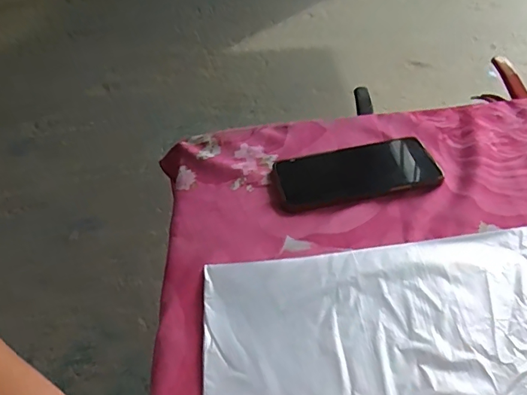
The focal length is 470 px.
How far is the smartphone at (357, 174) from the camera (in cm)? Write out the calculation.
Opposite edges: (277, 191), (435, 160)
Real size parallel to the image plane: about 16.7 cm
Size in the image = sqrt((435 - 277)^2 + (191 - 160)^2) = 161 px
Distance from the camera = focal length * real size / size in the image = 470 * 16.7 / 161 = 48.8 cm
